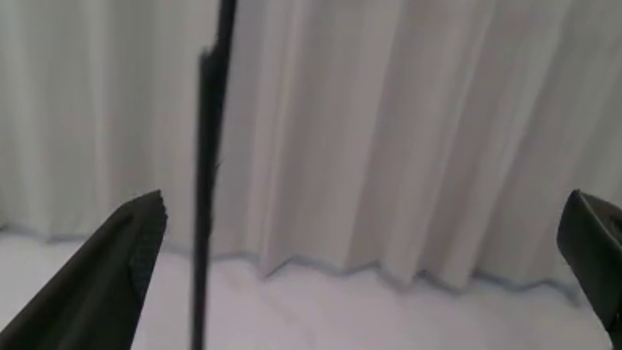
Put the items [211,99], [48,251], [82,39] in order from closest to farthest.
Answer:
1. [211,99]
2. [82,39]
3. [48,251]

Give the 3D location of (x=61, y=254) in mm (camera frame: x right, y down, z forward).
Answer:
(-670, 216, 1393)

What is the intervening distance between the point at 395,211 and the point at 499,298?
44.6 cm

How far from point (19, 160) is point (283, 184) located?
68.0 centimetres

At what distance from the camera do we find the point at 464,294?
154.8 cm

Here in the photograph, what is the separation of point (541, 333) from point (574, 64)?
0.743m

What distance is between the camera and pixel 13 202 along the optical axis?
55.38 inches

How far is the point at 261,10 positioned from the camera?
1.225 meters

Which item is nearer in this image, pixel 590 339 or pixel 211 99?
pixel 211 99

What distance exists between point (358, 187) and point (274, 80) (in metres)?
0.360

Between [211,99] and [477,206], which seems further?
[477,206]

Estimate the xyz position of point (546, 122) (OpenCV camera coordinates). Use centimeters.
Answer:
(62.4, -13.9, 137.5)

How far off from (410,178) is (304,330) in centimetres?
50.0

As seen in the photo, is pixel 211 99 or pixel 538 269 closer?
pixel 211 99

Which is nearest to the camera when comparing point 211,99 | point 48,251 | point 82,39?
point 211,99

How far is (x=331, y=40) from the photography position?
4.169 ft

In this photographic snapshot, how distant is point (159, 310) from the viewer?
1276mm

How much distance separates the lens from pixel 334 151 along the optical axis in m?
1.399

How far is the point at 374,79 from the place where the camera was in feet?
4.223

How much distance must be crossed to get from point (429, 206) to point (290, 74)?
518 mm

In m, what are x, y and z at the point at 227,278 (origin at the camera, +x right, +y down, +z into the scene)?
(-0.229, 0.291, 1.433)

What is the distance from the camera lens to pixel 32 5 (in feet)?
3.859

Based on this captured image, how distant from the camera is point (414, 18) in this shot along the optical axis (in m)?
1.242
